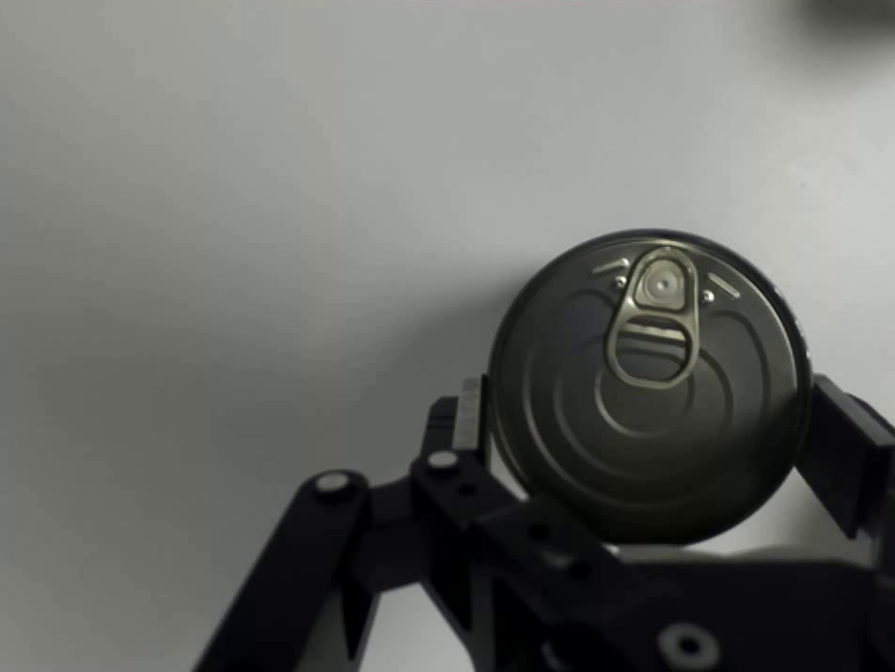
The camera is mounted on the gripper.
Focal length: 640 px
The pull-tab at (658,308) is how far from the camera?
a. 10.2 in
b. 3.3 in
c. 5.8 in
c
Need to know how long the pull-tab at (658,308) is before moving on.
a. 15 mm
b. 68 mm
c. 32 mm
c
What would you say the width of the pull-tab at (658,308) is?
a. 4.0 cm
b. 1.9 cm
b
